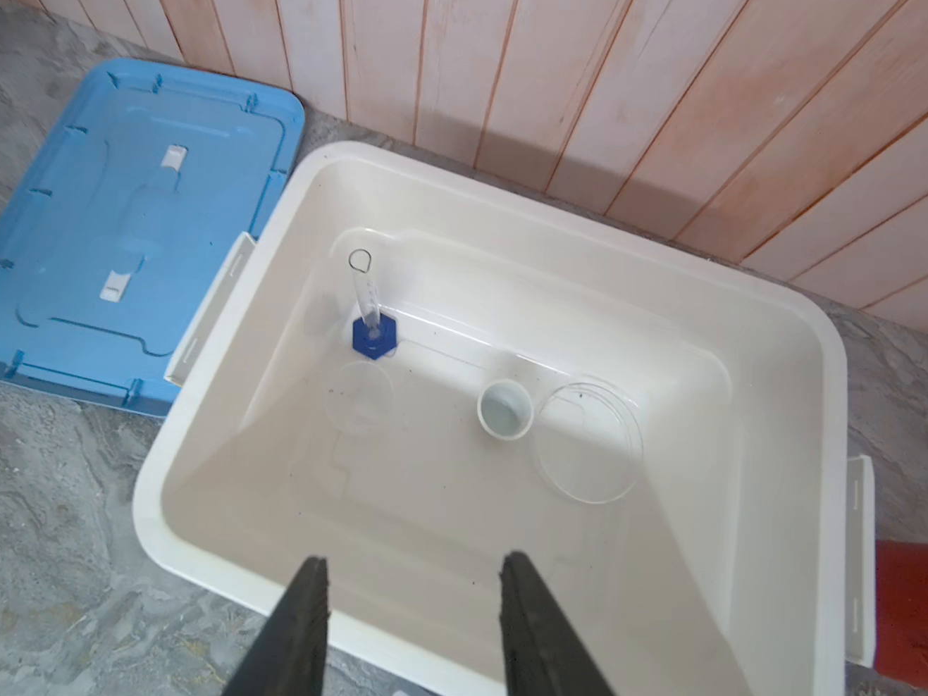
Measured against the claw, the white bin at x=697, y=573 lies right.
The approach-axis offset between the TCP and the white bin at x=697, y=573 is 11 cm.
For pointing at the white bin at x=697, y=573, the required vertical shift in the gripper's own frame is down.
